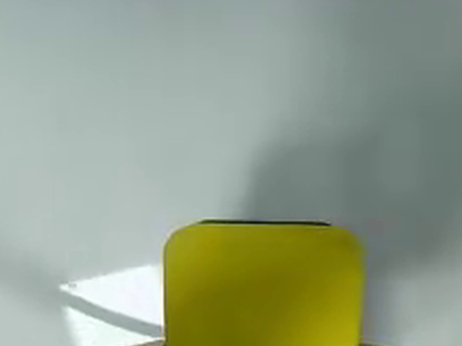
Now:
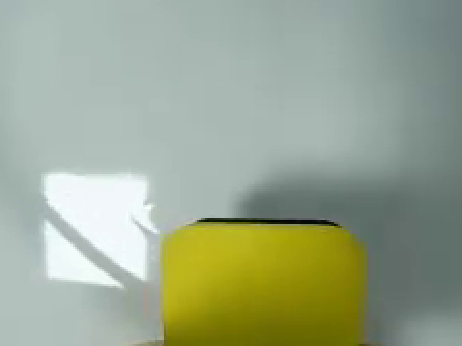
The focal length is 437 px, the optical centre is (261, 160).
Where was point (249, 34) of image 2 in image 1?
out of view
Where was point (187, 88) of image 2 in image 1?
out of view
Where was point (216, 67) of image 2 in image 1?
out of view
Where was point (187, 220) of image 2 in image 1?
out of view
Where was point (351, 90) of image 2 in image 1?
out of view
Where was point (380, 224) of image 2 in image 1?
out of view
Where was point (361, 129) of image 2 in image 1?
out of view
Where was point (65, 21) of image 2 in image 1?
out of view
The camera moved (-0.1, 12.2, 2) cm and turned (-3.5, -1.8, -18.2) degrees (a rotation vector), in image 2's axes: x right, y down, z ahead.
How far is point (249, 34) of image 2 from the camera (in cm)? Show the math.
In image 1: out of view, so can't triangulate
Depth by eye ≈ 15.1 cm
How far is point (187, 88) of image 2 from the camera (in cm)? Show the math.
In image 1: out of view, so can't triangulate
Depth by eye ≈ 15.3 cm
